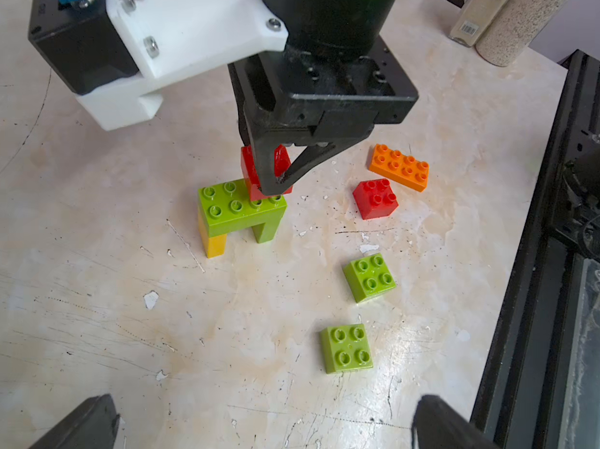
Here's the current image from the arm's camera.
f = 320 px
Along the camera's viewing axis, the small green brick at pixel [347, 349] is 25.0 centimetres out.
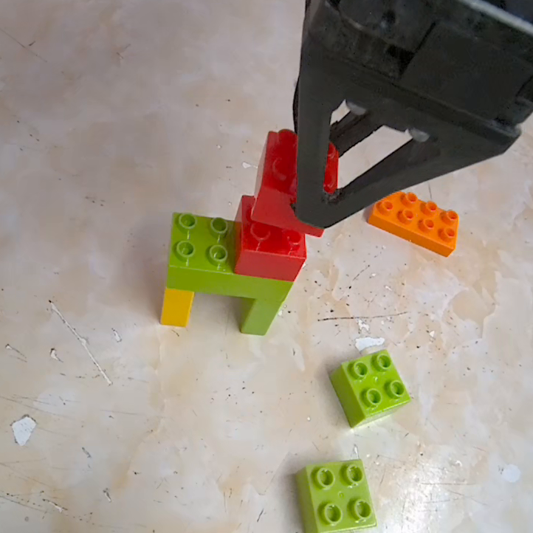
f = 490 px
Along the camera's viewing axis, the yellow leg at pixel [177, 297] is 26.7 centimetres out.
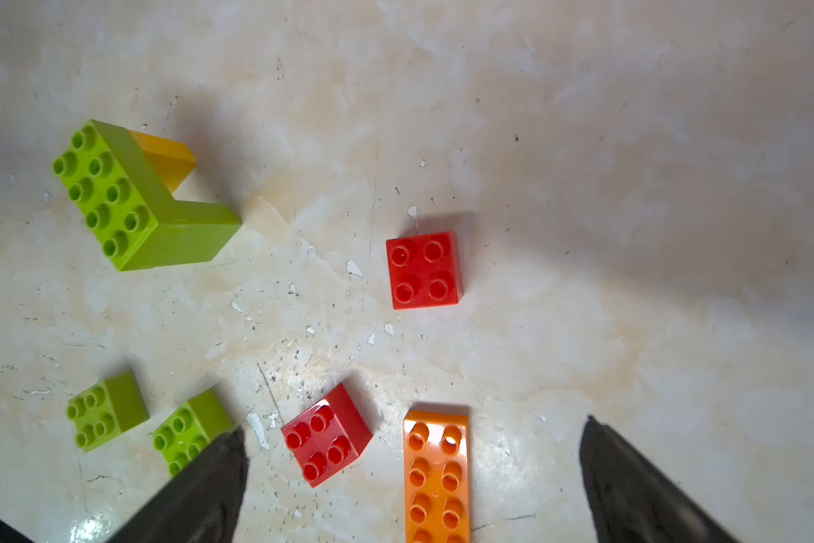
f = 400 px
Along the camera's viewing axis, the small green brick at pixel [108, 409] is 23.3 centimetres out.
